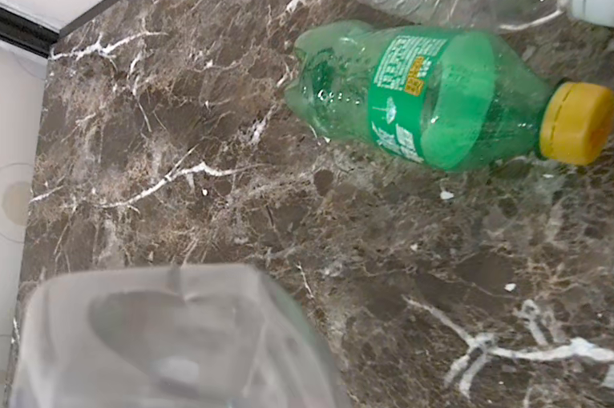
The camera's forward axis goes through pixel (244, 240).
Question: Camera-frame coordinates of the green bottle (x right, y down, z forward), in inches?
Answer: 3.1, -2.5, 9.4

